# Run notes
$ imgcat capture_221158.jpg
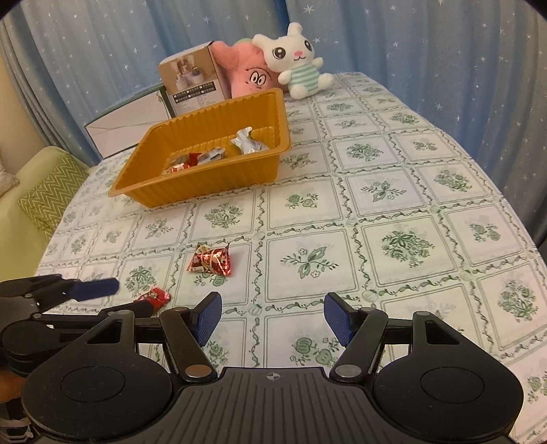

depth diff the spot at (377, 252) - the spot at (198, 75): -257 millimetres.
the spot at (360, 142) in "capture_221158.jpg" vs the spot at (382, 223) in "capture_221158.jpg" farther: The spot at (360, 142) in "capture_221158.jpg".
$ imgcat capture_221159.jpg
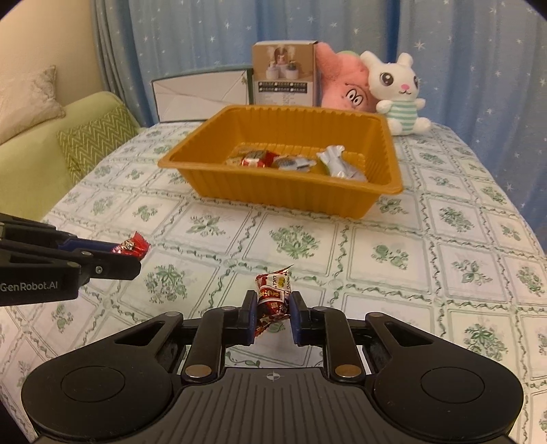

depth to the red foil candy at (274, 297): 136 millimetres.
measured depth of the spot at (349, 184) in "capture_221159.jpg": 220 millimetres.
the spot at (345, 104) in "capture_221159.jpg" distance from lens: 445 millimetres.
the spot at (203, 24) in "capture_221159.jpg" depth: 708 millimetres.
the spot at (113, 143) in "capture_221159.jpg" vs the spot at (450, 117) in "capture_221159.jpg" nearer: The spot at (450, 117) in "capture_221159.jpg".
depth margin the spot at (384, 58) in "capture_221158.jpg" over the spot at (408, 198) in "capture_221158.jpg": 332 millimetres.
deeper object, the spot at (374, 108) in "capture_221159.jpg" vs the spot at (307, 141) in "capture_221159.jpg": The spot at (374, 108) in "capture_221159.jpg".
